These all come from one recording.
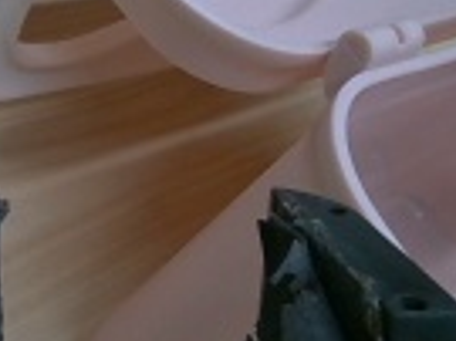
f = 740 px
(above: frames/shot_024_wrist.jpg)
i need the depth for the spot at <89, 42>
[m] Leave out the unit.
0.248
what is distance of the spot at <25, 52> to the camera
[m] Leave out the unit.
0.231
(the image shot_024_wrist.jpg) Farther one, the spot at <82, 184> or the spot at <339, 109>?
spot at <82, 184>
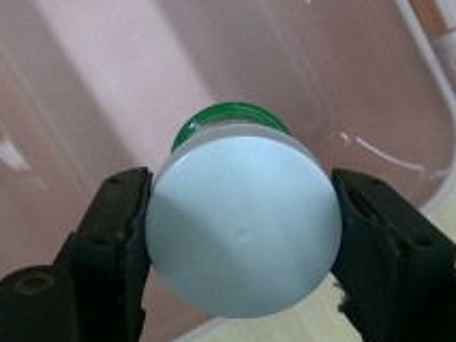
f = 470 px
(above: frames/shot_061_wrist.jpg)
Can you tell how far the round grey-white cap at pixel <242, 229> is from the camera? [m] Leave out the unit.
0.090
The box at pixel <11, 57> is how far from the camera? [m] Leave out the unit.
0.248
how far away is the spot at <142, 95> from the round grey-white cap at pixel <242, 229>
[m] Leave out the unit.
0.182
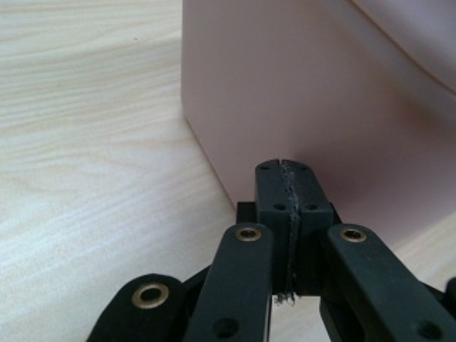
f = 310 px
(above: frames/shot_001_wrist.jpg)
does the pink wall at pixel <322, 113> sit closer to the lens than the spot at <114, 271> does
Yes.
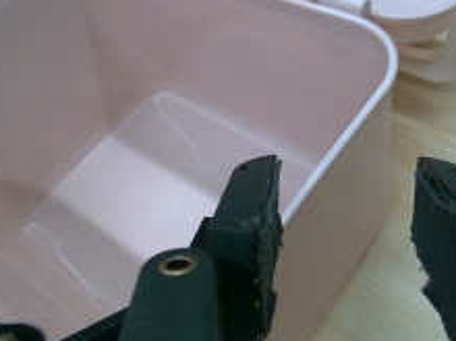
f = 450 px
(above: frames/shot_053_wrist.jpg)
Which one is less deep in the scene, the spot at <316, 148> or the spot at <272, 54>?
spot at <272, 54>
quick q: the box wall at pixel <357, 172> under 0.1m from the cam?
No.
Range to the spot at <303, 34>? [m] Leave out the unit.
0.197
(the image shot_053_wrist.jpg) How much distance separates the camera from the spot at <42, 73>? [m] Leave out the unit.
0.291
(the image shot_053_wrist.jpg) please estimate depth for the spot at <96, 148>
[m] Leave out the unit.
0.343
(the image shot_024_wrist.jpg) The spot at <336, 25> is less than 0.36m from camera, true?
Yes.
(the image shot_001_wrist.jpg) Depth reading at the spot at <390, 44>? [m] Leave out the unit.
0.061
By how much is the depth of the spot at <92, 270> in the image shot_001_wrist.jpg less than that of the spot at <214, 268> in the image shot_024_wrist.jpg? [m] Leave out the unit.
0.025
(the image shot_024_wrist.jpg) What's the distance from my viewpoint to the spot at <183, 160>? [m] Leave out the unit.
0.300
